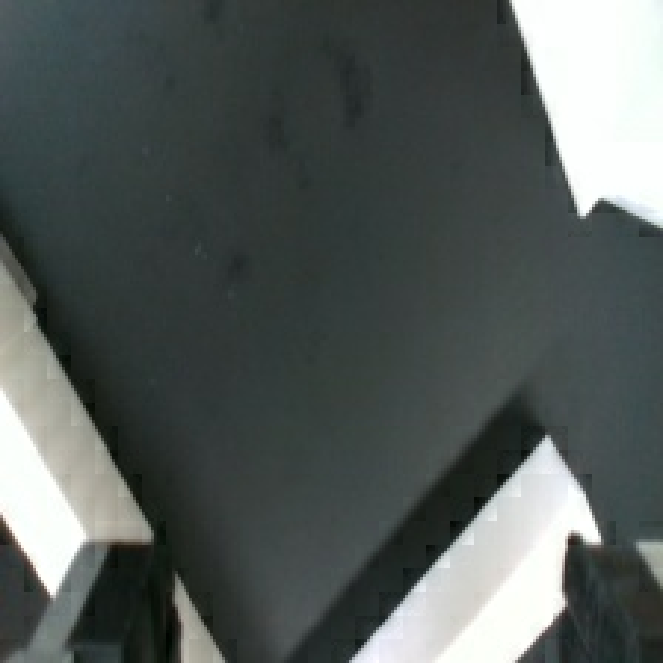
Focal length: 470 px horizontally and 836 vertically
**Question:** Is point 214,578 at a shallower depth than point 492,72? Answer yes or no.
**Answer:** no

**Question:** Between point 179,131 and the housing at 445,578, what's the distance (cm)?
**Answer:** 15.1 cm

**Question:** Along the viewing direction, how far away is the housing at 445,578 (cm)?
**Answer:** 20.4 cm

